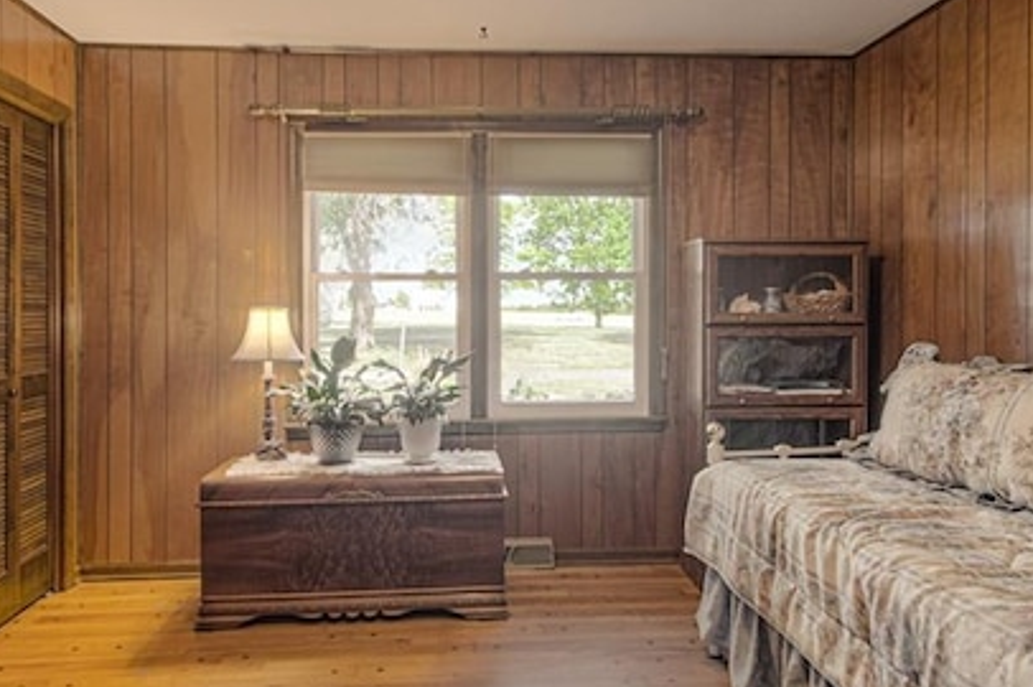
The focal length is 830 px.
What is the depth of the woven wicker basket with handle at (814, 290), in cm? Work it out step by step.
Endpoints: (785, 292), (853, 296)
Real span ≈ 30.3 cm
Span in the image = sqrt((853 - 785)^2 + (296 - 292)^2) = 68 px
Distance from the camera = focal length * real span / span in the image = 830 * 30.3 / 68 = 369.8 cm
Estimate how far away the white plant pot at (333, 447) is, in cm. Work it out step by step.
Endpoints: (310, 440), (360, 440)
Real span ≈ 20.7 cm
Span in the image = 360 - 310 = 50 px
Distance from the camera = focal length * real span / span in the image = 830 * 20.7 / 50 = 343.6 cm
